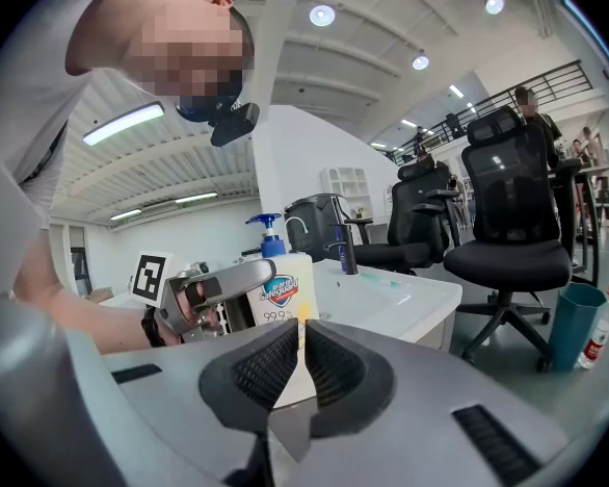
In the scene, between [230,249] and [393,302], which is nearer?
[393,302]

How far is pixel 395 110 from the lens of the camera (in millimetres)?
4593

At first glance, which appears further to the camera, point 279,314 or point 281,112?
point 281,112

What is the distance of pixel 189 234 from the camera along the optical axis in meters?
4.510

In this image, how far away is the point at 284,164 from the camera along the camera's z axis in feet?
9.057

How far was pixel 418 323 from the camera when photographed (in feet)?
0.677

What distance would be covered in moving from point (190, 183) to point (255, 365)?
4.767 meters

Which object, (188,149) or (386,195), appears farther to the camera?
(386,195)

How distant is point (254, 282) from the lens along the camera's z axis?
0.161 meters

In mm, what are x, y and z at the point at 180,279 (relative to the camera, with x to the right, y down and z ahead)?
(-146, 43, 154)

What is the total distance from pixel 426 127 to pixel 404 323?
27.964 ft

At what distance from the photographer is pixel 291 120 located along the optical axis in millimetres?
2859

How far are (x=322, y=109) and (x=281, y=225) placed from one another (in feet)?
20.938

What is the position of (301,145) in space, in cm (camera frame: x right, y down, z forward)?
(-5.2, -202.9, 290.4)

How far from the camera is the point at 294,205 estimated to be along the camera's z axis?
68.53 inches

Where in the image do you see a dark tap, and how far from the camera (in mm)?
(343, 241), 557 mm

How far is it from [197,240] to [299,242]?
449.3 centimetres

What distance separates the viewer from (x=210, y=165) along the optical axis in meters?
3.010
